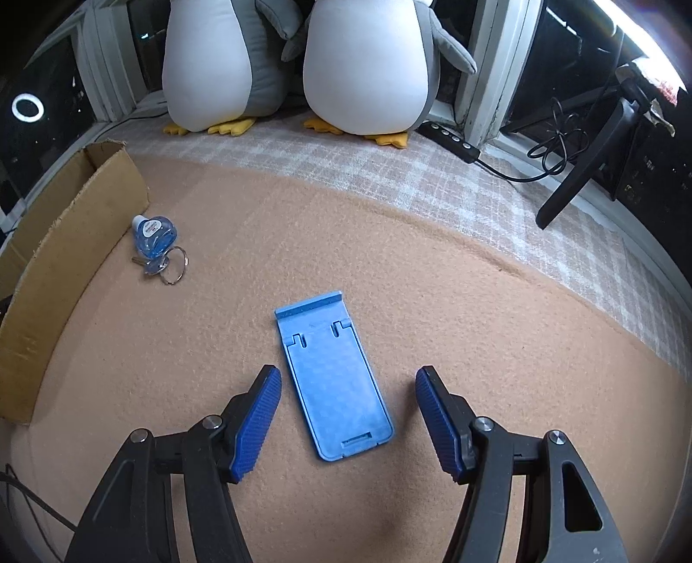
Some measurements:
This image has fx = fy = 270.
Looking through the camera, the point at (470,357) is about 5 in away.
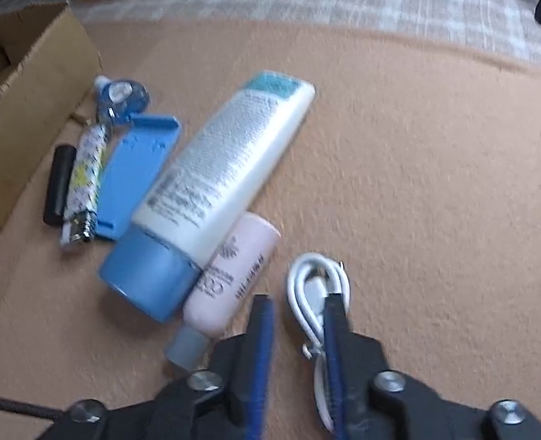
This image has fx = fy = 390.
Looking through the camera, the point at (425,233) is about 7 in away.
